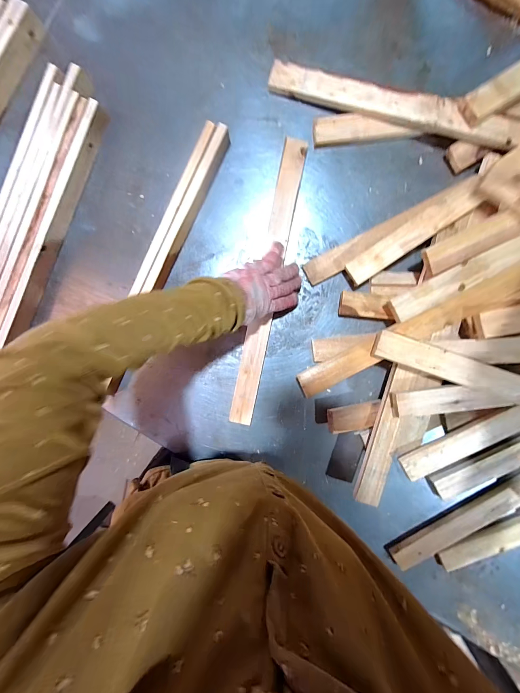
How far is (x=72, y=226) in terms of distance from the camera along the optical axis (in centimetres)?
51.1

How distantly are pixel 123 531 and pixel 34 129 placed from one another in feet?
2.01

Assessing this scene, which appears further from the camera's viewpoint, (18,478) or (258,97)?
(258,97)

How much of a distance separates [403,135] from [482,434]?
19.61 inches

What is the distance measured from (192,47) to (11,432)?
63.3 centimetres

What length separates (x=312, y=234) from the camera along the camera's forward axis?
0.50 m

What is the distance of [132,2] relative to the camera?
1.574ft

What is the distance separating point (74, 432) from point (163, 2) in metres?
0.69

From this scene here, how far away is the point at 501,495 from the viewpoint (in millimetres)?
507

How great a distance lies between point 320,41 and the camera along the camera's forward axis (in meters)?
0.47

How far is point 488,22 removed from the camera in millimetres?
463

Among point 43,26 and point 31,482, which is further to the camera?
point 43,26

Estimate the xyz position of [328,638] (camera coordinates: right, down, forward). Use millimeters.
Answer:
(43, 183, 179)

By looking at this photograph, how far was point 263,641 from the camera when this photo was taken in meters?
0.16

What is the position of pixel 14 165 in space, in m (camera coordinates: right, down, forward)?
(-0.403, -0.296, 0.467)

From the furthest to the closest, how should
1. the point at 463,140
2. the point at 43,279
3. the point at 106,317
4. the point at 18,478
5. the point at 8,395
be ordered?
the point at 43,279 > the point at 463,140 > the point at 106,317 > the point at 8,395 > the point at 18,478

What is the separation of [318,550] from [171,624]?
116mm

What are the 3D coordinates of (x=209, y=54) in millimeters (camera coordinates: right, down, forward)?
(-85, -492, 479)

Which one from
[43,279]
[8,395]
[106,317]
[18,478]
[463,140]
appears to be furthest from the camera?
[43,279]

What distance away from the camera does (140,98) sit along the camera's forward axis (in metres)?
0.49

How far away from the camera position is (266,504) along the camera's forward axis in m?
0.25

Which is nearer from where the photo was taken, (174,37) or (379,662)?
(379,662)

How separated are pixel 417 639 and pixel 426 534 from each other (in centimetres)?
40.2
